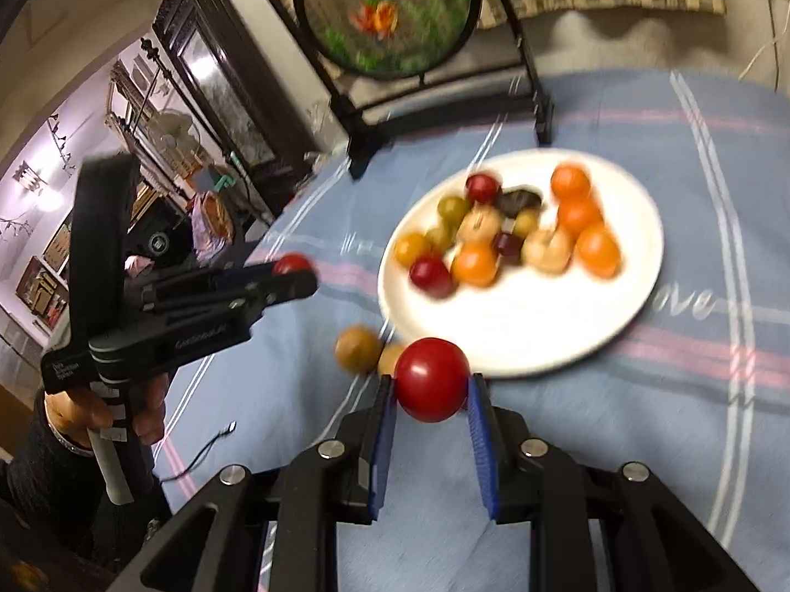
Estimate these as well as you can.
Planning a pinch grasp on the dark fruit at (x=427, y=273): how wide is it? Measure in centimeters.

3.0

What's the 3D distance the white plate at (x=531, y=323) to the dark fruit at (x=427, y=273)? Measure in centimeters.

9.6

